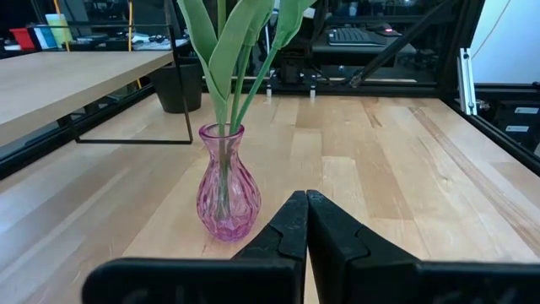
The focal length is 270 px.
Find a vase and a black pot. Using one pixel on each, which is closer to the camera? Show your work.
Vase: pixel (228, 195), depth ≈ 23.1 cm
Black pot: pixel (164, 76), depth ≈ 53.5 cm
Comparison: 23.1 < 53.5
Answer: vase
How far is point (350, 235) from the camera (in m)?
0.068
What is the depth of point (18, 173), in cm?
38.4
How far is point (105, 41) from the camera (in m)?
1.977
